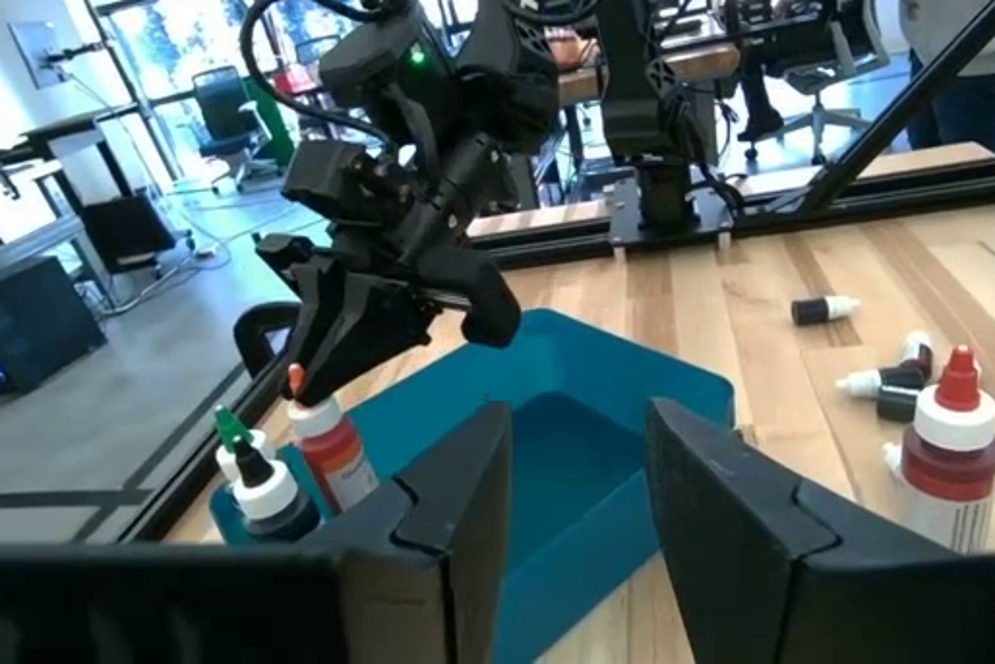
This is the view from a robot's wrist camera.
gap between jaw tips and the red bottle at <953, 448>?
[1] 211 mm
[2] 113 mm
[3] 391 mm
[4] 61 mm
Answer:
[1] 211 mm
